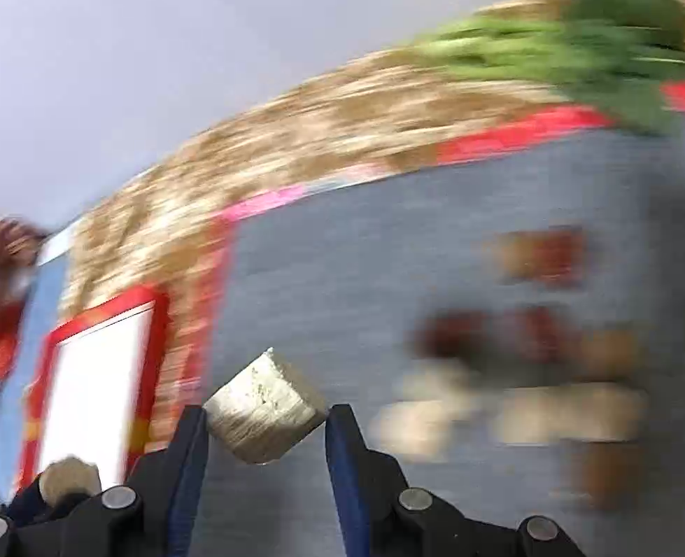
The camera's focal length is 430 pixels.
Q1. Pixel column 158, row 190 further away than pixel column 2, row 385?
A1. no

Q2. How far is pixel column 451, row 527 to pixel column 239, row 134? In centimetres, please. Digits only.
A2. 36.0

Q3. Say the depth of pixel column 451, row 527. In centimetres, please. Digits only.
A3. 6.8

